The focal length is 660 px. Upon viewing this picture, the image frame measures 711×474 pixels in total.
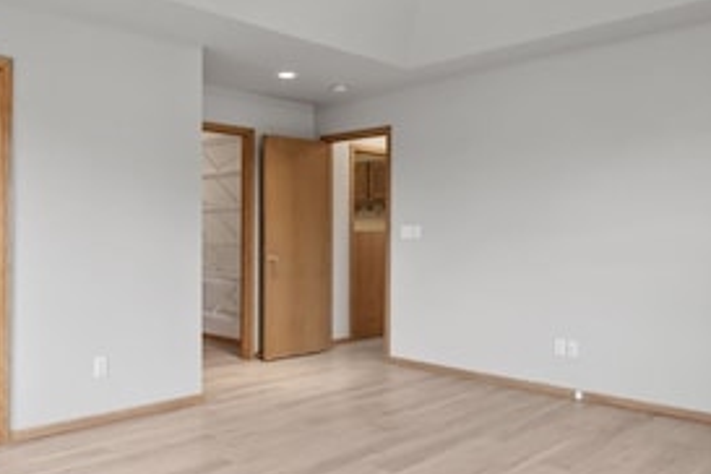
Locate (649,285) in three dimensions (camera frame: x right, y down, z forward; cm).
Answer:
(188, 31, 446)

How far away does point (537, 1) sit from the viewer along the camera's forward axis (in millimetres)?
4231

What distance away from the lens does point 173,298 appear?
14.0 feet

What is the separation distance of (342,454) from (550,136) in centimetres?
279

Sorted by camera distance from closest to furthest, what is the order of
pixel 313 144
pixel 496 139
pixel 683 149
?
pixel 683 149 → pixel 496 139 → pixel 313 144

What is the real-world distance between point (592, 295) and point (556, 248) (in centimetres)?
42

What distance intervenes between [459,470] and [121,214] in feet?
7.99

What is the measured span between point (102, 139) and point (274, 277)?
96.4 inches

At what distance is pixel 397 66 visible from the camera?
497 cm

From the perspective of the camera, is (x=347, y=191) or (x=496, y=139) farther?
(x=347, y=191)

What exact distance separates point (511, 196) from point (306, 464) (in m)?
2.74

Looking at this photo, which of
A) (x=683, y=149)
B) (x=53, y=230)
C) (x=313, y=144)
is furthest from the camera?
(x=313, y=144)

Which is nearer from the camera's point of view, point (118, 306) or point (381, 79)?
point (118, 306)

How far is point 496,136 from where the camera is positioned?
5.23 m

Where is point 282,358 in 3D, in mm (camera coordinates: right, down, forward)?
(-704, 1110, 6031)

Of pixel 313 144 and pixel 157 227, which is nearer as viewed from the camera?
pixel 157 227

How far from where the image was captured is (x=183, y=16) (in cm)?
369

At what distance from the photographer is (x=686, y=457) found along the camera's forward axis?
3.61 m

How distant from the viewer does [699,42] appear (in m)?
4.26

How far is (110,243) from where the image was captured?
3.91 metres

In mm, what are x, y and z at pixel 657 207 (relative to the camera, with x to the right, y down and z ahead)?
(1917, -198, 4437)

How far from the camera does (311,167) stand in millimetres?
6295

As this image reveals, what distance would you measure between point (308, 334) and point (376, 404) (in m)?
1.90
